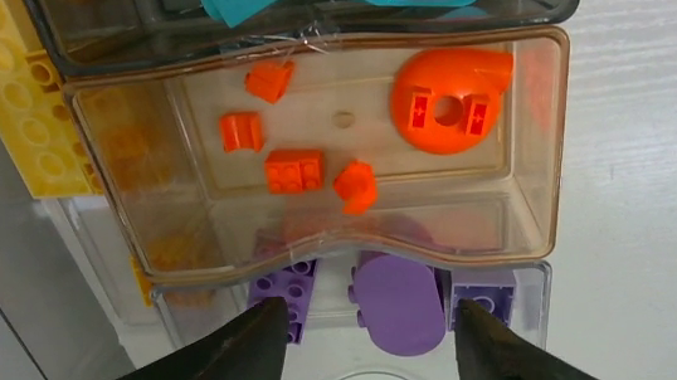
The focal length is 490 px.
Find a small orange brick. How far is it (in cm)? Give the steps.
Location: (240, 127)
Edges: (220, 132), (262, 132)
Apparent span = 262 - 220 = 42 px
Actual span ≈ 1.8 cm
Distance from the camera = focal length × actual span / apparent span = 490 × 1.8 / 42 = 21.0 cm
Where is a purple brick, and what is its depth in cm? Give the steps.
Location: (291, 283)
Edges: (249, 290), (308, 302)
Apparent span = √((308 - 249)² + (302 - 290)²) = 60 px
Actual span ≈ 3.1 cm
Distance from the camera = focal length × actual span / apparent span = 490 × 3.1 / 60 = 25.3 cm
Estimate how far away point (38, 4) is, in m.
0.14
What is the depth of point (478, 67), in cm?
19.8
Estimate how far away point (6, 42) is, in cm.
19.7
